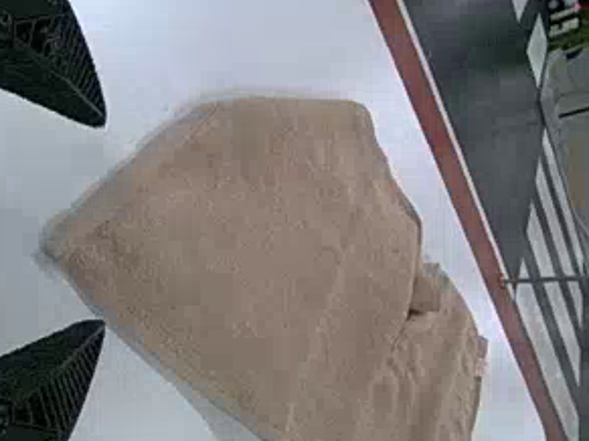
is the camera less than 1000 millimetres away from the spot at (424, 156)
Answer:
yes
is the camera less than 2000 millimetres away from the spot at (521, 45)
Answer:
no
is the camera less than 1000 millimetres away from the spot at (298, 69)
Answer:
yes
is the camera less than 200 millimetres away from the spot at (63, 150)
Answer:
no
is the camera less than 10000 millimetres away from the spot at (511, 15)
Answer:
yes
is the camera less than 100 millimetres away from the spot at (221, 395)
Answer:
no
